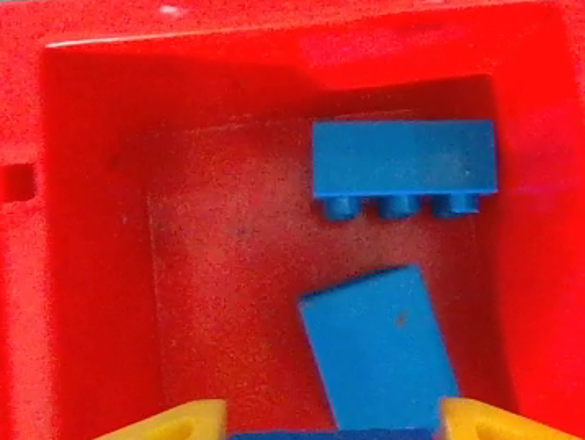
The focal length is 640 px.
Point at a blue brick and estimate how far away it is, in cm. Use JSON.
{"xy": [373, 332], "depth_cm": 16.1}
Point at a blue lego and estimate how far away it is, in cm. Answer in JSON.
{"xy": [396, 164], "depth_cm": 16.4}
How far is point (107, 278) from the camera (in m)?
0.144
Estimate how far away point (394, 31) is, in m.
0.133
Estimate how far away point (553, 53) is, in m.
0.131
